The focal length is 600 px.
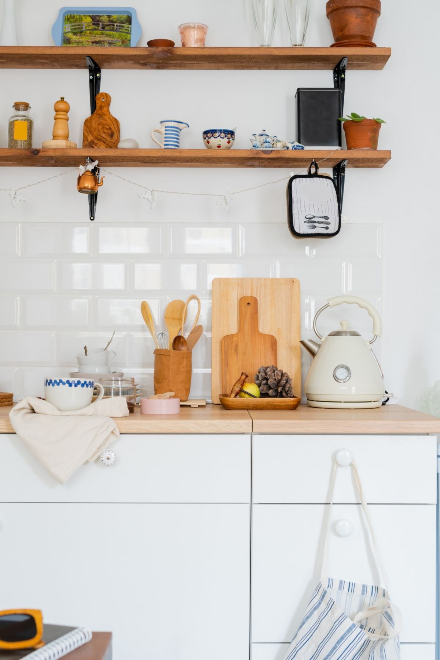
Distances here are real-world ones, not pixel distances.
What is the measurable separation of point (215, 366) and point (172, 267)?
376 millimetres

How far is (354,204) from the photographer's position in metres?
2.04

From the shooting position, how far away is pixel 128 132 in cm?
205

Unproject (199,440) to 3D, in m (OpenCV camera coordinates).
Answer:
(-0.05, 0.27, 1.46)

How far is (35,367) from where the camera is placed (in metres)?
2.01

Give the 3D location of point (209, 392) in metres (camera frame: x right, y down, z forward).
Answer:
(-0.04, 0.21, 2.01)

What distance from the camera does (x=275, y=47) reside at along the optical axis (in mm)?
1923

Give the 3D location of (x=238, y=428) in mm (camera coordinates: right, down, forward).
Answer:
(44, 240, 1457)

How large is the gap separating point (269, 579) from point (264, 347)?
0.74 m

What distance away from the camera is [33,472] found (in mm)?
1463

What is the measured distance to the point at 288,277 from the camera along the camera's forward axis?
6.66 feet

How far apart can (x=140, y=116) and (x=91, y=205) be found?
0.35m

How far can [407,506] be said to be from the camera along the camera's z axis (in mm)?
1451

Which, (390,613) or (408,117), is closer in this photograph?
(390,613)

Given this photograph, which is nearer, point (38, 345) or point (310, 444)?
point (310, 444)

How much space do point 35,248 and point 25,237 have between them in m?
0.05

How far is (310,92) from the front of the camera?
1971 mm

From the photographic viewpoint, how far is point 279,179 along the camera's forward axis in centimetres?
204

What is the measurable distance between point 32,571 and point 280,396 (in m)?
0.80

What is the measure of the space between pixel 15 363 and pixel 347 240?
1.20 m

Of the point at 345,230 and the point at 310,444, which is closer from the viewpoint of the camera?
the point at 310,444
